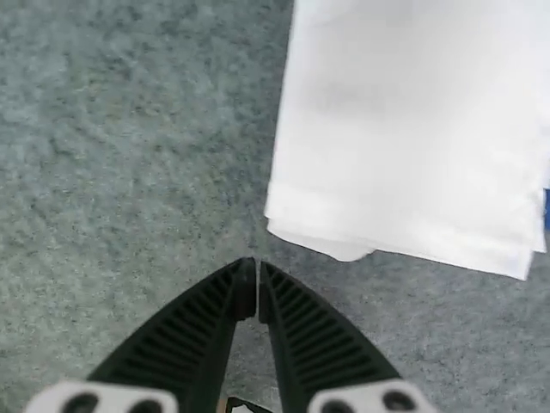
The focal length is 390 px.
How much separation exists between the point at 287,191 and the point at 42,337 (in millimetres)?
204

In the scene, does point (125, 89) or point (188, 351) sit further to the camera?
point (125, 89)

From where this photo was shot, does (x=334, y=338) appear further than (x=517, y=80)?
No

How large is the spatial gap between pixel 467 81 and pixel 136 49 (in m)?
0.176

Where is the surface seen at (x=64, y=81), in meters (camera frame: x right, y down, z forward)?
(-0.125, -0.072, 0.223)

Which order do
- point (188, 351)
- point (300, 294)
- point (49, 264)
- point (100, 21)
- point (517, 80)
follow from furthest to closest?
point (49, 264), point (100, 21), point (517, 80), point (300, 294), point (188, 351)

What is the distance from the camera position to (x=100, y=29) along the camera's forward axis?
216 millimetres

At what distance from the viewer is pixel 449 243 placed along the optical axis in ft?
0.659

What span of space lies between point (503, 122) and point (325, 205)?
0.313 feet

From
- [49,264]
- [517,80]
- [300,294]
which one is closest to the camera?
[300,294]

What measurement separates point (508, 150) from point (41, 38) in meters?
0.256

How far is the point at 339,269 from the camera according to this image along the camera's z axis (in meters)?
0.254

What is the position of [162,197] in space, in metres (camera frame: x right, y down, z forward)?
(-0.075, -0.006, 0.240)

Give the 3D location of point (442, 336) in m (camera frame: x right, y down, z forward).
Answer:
(0.109, 0.089, 0.267)

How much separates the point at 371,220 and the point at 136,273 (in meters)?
0.156

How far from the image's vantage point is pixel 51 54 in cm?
21.9

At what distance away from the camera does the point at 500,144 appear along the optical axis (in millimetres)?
191

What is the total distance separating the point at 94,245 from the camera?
9.79 inches

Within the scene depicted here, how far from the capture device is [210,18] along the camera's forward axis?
0.214 m

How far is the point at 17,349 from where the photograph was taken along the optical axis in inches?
10.54

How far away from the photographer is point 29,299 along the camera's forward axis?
0.847 ft

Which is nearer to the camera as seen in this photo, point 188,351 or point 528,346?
point 188,351

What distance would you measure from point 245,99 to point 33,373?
24.2 centimetres
